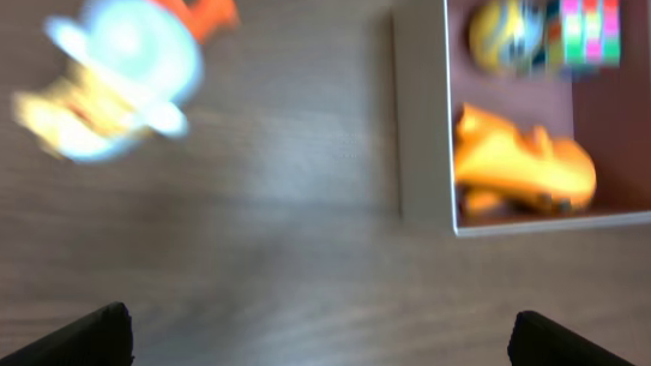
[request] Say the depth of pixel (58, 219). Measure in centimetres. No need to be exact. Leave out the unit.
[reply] 29
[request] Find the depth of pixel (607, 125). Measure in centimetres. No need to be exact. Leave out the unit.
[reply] 35
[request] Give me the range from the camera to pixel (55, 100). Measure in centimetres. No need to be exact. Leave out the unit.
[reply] 26
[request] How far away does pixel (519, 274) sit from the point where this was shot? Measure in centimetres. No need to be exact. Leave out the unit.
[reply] 38
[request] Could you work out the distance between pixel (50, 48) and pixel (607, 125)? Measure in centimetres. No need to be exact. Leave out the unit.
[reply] 47
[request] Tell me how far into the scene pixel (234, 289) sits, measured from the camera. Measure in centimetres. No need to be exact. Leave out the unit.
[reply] 32
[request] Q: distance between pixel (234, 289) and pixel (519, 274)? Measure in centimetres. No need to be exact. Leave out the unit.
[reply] 27
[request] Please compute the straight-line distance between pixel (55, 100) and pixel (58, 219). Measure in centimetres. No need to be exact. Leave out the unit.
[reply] 9
